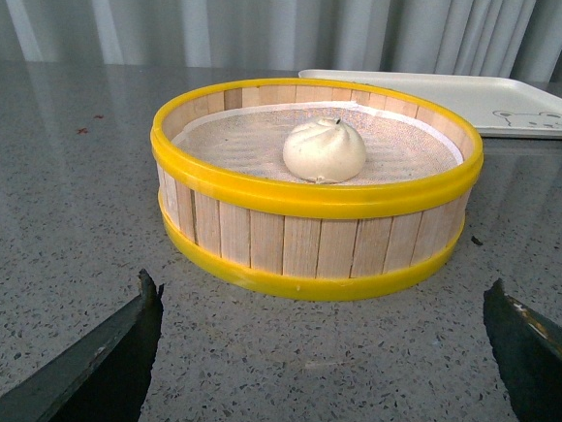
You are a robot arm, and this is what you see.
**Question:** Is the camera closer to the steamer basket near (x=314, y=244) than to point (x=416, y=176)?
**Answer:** Yes

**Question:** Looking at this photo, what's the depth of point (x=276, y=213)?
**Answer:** I'd say 18.1 cm.

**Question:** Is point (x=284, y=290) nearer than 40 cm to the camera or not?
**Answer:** Yes

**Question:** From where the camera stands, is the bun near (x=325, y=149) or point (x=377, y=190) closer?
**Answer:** Going with point (x=377, y=190).

